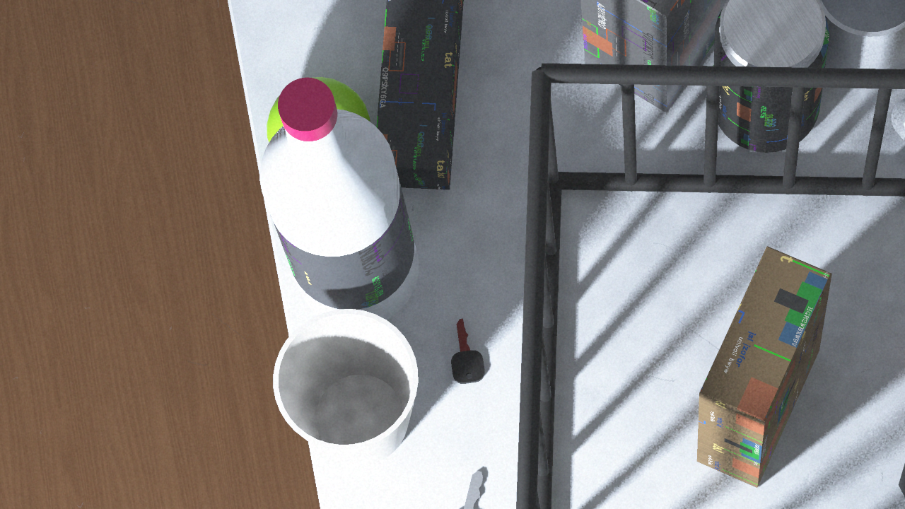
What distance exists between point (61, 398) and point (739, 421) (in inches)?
38.63

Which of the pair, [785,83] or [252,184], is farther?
[252,184]

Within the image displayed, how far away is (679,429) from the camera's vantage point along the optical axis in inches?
78.86

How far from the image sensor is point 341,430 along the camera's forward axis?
79.20 inches

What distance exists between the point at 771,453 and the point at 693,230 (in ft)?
0.50

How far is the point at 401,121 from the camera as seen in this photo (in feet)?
6.66

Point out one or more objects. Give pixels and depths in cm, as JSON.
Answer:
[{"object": "jar", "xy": [768, 47], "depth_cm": 191.9}, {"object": "bottle", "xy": [338, 206], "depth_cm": 183.7}]

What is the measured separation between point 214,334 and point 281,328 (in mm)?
55

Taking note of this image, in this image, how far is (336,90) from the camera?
2023 mm

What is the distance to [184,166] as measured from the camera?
276.7 cm

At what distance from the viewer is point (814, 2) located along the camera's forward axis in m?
1.93

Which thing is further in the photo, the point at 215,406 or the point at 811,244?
the point at 215,406

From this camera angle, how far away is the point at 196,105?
2782mm

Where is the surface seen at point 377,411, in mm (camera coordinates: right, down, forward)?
(-45, 94, 2014)

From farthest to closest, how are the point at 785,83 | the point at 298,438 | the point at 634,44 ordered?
1. the point at 298,438
2. the point at 634,44
3. the point at 785,83

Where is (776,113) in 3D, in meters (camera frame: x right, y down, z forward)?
(0.191, -0.083, 1.975)

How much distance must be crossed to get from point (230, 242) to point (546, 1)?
2.347 feet

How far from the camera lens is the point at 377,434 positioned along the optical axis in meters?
2.01
